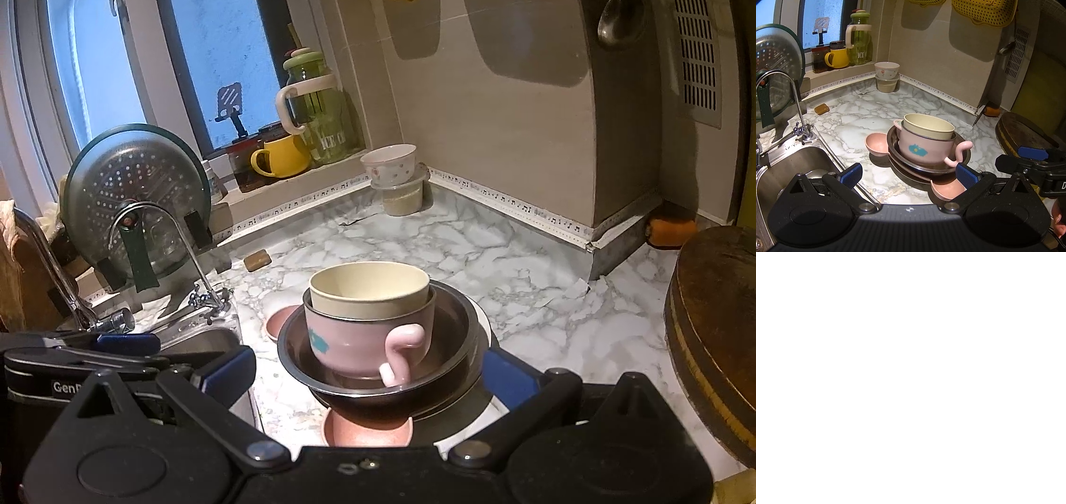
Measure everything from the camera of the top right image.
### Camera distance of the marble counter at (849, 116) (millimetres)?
Seen from the camera, the marble counter at (849, 116) lies at a depth of 481 mm.

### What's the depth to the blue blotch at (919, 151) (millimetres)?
The camera is separated from the blue blotch at (919, 151) by 272 mm.

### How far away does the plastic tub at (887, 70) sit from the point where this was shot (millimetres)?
The camera sees the plastic tub at (887, 70) at a depth of 576 mm.

